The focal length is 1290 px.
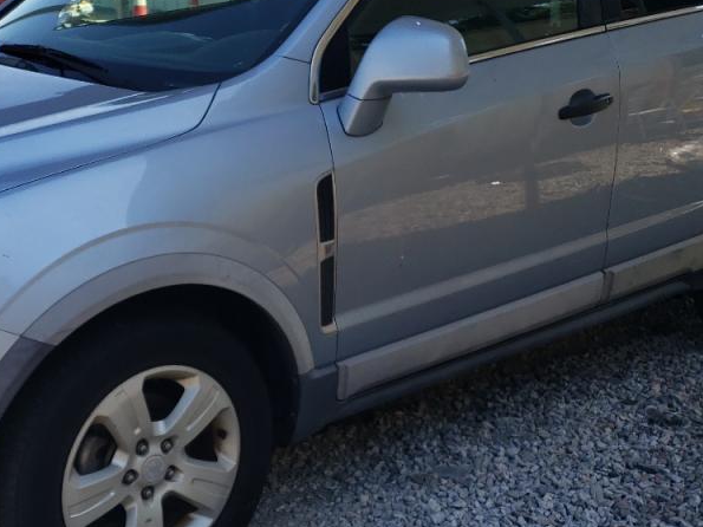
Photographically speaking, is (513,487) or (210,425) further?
(513,487)

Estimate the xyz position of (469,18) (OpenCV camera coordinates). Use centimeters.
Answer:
(35, -73, 386)

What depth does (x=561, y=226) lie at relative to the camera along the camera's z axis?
163 inches

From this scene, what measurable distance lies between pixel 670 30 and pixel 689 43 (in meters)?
0.09

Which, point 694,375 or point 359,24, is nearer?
point 359,24

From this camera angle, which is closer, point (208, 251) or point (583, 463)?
point (208, 251)

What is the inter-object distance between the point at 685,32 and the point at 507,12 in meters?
0.81

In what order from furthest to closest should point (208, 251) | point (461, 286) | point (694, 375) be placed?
point (694, 375) → point (461, 286) → point (208, 251)

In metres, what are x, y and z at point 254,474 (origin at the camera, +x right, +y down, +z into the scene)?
(-0.26, 0.56, 3.44)

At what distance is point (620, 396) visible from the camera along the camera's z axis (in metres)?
4.86

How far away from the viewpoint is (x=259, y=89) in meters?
3.37

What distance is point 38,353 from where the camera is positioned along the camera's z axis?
287cm

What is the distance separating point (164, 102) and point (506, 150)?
110 cm

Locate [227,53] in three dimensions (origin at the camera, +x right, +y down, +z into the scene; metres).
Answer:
(-0.34, -0.58, 3.55)

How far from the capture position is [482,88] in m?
3.80

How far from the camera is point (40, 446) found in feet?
9.61

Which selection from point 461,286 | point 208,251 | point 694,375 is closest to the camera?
point 208,251

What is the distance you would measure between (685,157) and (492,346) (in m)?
1.04

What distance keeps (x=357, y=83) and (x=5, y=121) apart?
92cm

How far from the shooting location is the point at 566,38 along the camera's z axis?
4100mm

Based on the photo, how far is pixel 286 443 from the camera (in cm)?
363

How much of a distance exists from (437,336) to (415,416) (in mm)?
824

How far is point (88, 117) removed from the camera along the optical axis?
3.24 metres
